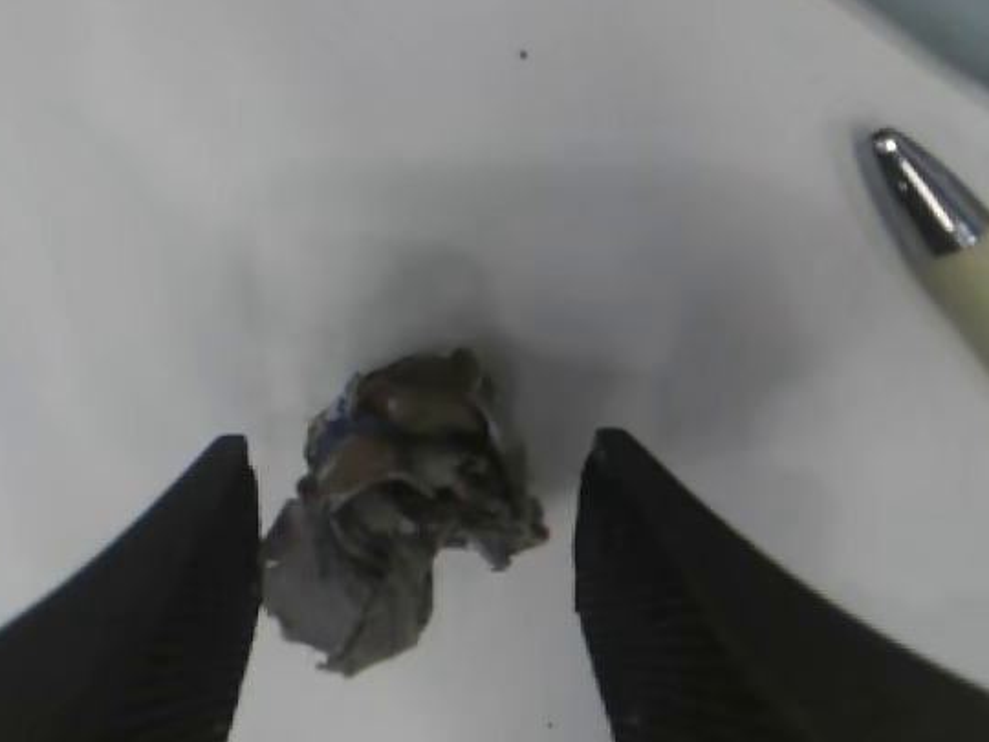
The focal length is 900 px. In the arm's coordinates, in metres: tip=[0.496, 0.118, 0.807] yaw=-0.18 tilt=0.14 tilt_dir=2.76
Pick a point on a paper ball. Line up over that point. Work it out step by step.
Paper ball: at (402, 526)
Going straight down, the gripper lands at: (413, 457)
Error right in the image ≈ 0.000 m
Error up in the image ≈ -0.002 m
Image right, in the arm's axes = (cos(yaw), sin(yaw)) = (cos(-0.18), sin(-0.18)) = (0.984, -0.179)
Image up, in the arm's axes = (-sin(yaw), cos(yaw)) = (0.179, 0.984)
Move = error right * image right + error up * image up = 0.000 * (0.984, -0.179) + (-0.002) * (0.179, 0.984) = (0.000, -0.002) m
Goal = tip + move = (0.496, 0.118) + (0.000, -0.002) = (0.496, 0.116) m
Distance to move = sqrt(0.000^2 + (-0.002)^2) = 0.002 m
Lined up before the move (within 0.02 m)? 0.002 < 0.02, so yes
